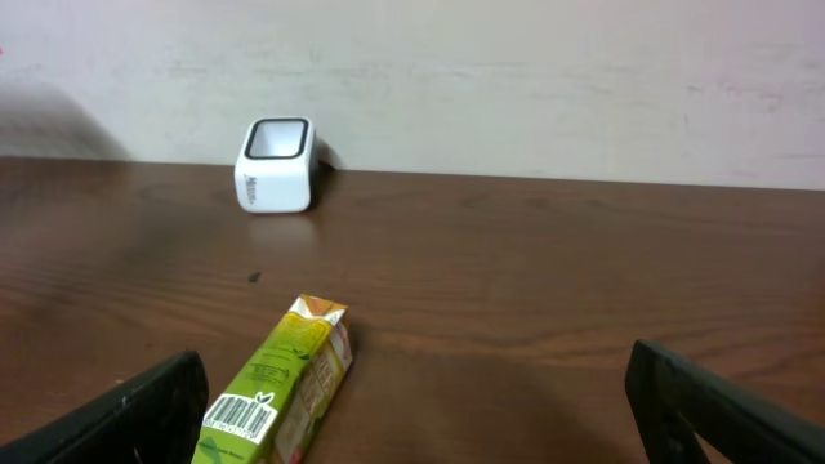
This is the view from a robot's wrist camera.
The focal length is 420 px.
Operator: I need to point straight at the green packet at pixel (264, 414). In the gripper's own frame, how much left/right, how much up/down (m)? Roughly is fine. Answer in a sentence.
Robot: The alignment correction needed for the green packet at pixel (264, 414) in the tool frame is 0.07 m to the left and 0.10 m down.
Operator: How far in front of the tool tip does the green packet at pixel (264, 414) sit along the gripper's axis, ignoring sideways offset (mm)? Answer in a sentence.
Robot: The approach-axis offset between the TCP and the green packet at pixel (264, 414) is 80 mm.
